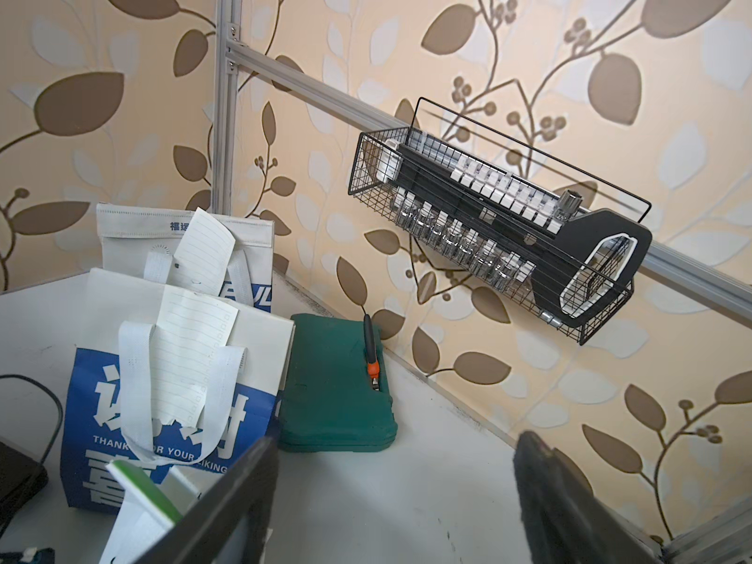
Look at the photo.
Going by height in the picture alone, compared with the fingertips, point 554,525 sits lower.
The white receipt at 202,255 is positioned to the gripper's left.
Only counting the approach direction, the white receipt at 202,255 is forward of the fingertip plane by 12.4 inches.
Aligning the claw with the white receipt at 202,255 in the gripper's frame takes 9.8 inches to the left and 2.9 inches down.
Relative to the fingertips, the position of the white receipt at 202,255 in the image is higher.
